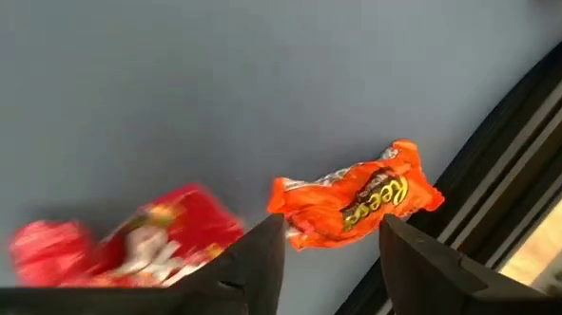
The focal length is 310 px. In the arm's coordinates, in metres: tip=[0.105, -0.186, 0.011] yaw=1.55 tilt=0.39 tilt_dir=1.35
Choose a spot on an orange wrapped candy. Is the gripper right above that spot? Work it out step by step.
Orange wrapped candy: pixel (354, 205)
Where the gripper would land: (334, 223)
Error right in the picture ≈ 0.009 m
Error up in the picture ≈ 0.004 m
Picture right, in the arm's axes = (cos(yaw), sin(yaw)) = (cos(1.55), sin(1.55)) = (0.021, 1.000)
Picture up, in the arm's axes = (-sin(yaw), cos(yaw)) = (-1.000, 0.021)
Move = error right × picture right + error up × picture up = 0.009 × (0.021, 1.000) + 0.004 × (-1.000, 0.021) = (-0.004, 0.009) m
New position = tip + move = (0.105, -0.186) + (-0.004, 0.009) = (0.101, -0.177) m
Distance to move = √((-0.004)² + 0.009²) = 0.010 m
Lined up (within 0.02 m)? 0.010 < 0.02, so yes
